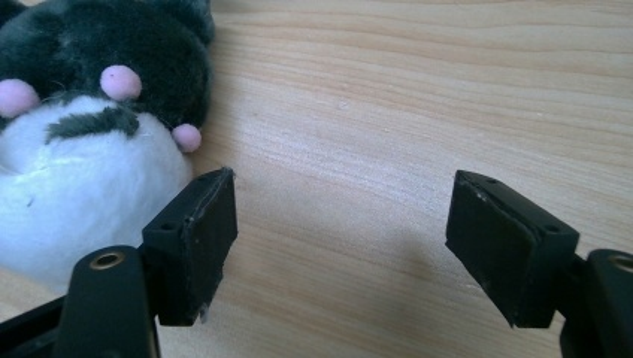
Point (x=548, y=38) and the plush located at (x=90, y=134): which of them is farther from the lens? Use a full sentence.
=> When point (x=548, y=38) and the plush located at (x=90, y=134) are compared by camera distance, the farther is point (x=548, y=38).
From the camera's viewpoint, is point (x=58, y=155) closer in than point (x=245, y=309)? (Y/N)
=> Y
What's the spatial distance between the plush located at (x=90, y=134) and point (x=245, y=309)? Use a full sentence.
=> Measured point to point, the plush located at (x=90, y=134) and point (x=245, y=309) are 2.8 inches apart.
Please determine how far apart point (x=548, y=38) and point (x=270, y=163) are. Use a full sentence.
=> Point (x=548, y=38) and point (x=270, y=163) sit about 5.6 inches from each other.
Based on this photo, what's the distance between point (x=326, y=175) and point (x=500, y=245)? Use a full sentence.
=> Point (x=500, y=245) lies at a distance from point (x=326, y=175) of about 2.7 inches.
How far from the camera would you say point (x=326, y=175) is? Use a full sentence.
=> From the lens, point (x=326, y=175) is about 5.0 inches away.
Which object has the greater depth, point (x=270, y=163) or point (x=512, y=27)? Use a full sentence.
=> In this photo, of point (x=270, y=163) and point (x=512, y=27), the more distant one is point (x=512, y=27).
Calculate the distance from point (x=512, y=27) to point (x=58, y=155). Use a full sentence.
=> Measured point to point, point (x=512, y=27) and point (x=58, y=155) are 7.4 inches apart.
